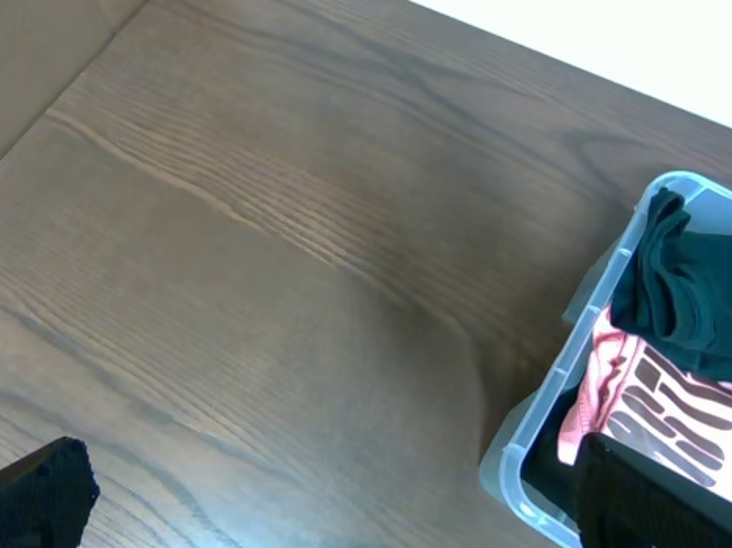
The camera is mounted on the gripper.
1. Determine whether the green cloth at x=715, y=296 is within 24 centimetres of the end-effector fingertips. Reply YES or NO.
NO
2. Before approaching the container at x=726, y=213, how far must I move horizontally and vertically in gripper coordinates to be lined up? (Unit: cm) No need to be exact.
29 centimetres right, then 4 centimetres down
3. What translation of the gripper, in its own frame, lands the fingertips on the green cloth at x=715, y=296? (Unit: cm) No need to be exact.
25 centimetres right, then 7 centimetres down, then 21 centimetres forward
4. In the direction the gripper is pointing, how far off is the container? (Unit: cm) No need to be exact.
28 centimetres
